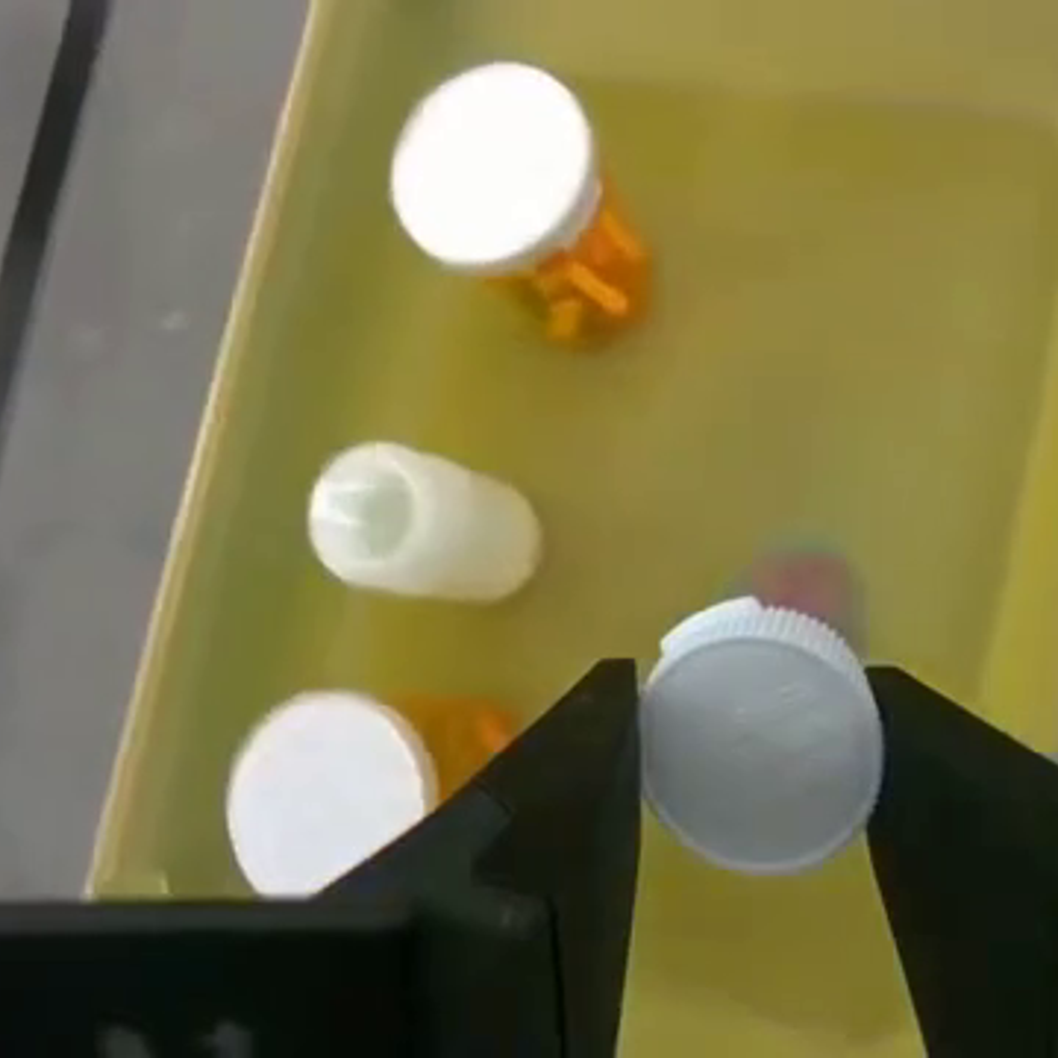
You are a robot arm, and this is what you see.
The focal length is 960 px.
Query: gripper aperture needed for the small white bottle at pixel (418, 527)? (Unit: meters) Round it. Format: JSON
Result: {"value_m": 0.04}
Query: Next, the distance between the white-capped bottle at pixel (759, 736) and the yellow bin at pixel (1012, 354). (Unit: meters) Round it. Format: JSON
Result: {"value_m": 0.18}
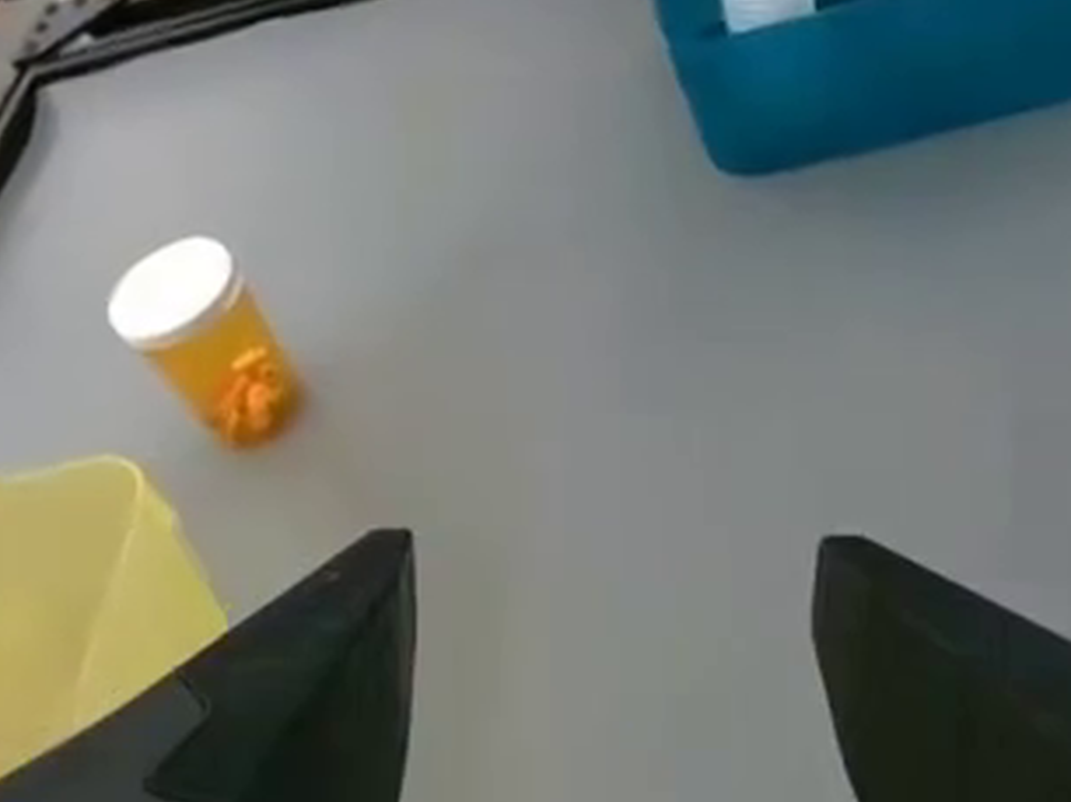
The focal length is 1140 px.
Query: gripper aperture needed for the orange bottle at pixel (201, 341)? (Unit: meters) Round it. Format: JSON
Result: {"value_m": 0.04}
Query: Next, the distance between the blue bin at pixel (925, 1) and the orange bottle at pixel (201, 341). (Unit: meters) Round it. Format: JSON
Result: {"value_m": 0.27}
